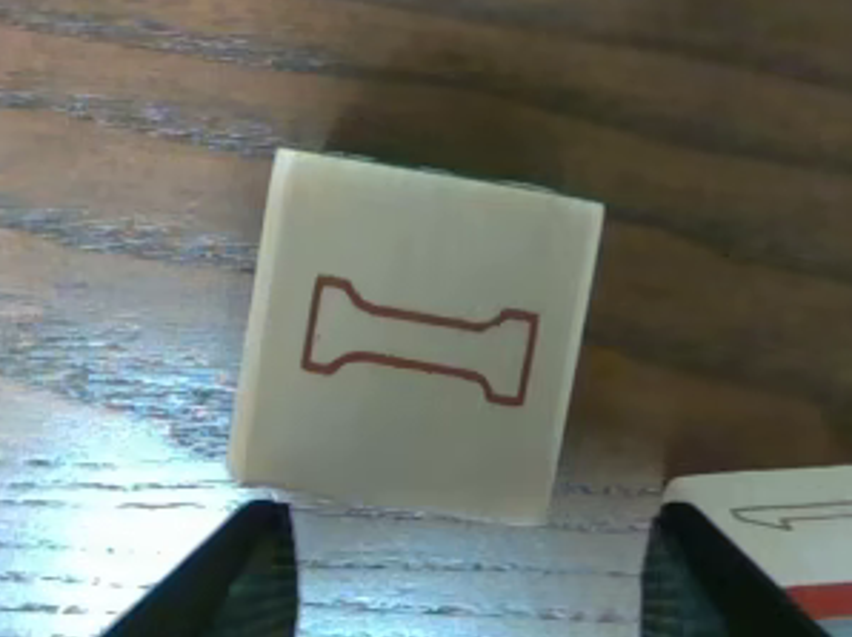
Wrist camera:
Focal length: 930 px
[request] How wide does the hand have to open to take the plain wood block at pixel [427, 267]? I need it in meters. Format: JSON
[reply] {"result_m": 0.028}
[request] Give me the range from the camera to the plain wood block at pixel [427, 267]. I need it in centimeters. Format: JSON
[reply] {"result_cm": 8.0}
